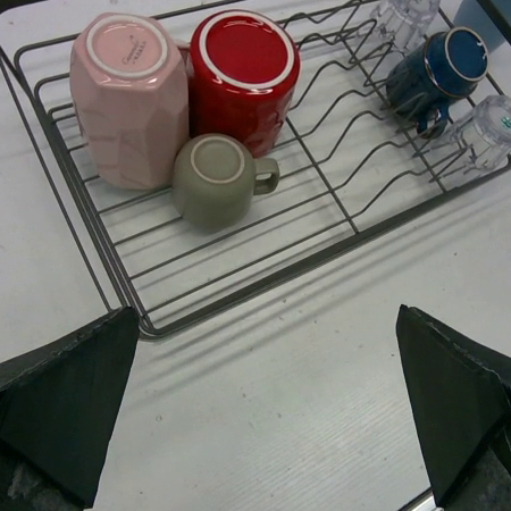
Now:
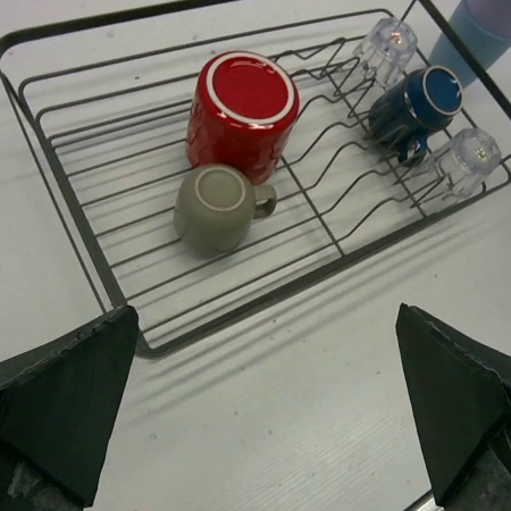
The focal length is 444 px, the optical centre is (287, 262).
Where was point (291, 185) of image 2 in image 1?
[302, 159]
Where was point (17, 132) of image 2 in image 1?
[13, 105]
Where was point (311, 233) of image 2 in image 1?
[324, 209]
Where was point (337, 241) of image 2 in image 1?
[351, 217]
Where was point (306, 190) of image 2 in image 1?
[318, 163]
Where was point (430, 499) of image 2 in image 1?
hidden
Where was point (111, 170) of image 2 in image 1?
hidden
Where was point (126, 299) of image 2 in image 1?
[130, 278]
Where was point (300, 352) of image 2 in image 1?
[310, 333]
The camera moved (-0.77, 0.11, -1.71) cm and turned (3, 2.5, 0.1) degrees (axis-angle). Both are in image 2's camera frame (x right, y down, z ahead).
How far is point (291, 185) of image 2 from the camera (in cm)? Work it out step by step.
Match in image 1: (302, 159)
Lens distortion: small
Corrected for the turn = (302, 159) rotated by (-3, -2.5, -0.1) degrees = (282, 183)
Shift in x = 282 - 291 = -9 px, too small to triangulate
Estimated depth ~ 45.4 cm
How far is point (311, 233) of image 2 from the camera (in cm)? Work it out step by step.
Match in image 1: (324, 209)
Lens distortion: small
Corrected for the turn = (324, 209) rotated by (-3, -2.5, -0.1) degrees = (304, 233)
Shift in x = 304 - 311 = -7 px, too small to triangulate
Estimated depth ~ 44.0 cm
